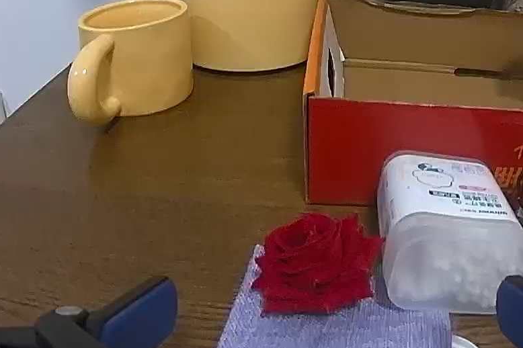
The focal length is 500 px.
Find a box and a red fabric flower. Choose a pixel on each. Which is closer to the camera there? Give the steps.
Box: at (394, 78), depth ≈ 46.6 cm
Red fabric flower: at (316, 261), depth ≈ 21.1 cm
Depths: 21.1 < 46.6
Closer to the camera: red fabric flower
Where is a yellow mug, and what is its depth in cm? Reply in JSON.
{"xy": [133, 64], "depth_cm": 36.4}
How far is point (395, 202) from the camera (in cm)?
23.1
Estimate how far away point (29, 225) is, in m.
0.267
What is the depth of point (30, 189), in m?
0.296
